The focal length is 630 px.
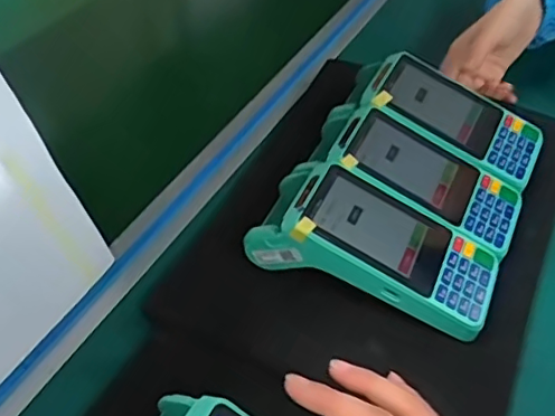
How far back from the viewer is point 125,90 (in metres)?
1.360

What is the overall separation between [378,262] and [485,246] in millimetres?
92

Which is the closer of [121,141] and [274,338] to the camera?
[274,338]

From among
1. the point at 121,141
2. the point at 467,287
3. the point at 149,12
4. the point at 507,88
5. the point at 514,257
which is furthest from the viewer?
the point at 121,141

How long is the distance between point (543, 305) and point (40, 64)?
43.20 inches

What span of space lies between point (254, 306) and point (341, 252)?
0.262 feet

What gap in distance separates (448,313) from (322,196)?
4.53 inches

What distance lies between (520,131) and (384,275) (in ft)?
0.681

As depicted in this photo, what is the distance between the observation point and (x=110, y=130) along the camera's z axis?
1.416m

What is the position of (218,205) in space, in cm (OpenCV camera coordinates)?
(-4.8, -0.2, 51.7)

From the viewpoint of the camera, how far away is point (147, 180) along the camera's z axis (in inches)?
60.68

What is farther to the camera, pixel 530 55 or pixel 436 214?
pixel 530 55

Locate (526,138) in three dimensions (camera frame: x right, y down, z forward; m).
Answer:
(0.208, -0.059, 0.530)

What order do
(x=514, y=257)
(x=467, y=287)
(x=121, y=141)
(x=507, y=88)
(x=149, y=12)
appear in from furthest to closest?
(x=121, y=141), (x=149, y=12), (x=507, y=88), (x=514, y=257), (x=467, y=287)

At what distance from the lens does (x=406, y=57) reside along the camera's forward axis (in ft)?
1.779

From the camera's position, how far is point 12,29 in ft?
3.914

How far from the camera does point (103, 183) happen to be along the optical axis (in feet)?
4.906

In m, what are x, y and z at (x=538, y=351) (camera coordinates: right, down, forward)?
(0.180, 0.099, 0.435)

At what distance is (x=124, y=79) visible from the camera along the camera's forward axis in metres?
1.338

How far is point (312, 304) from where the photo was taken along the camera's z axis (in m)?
0.449

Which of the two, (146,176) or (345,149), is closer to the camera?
(345,149)

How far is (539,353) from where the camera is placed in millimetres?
434

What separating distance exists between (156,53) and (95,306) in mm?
945
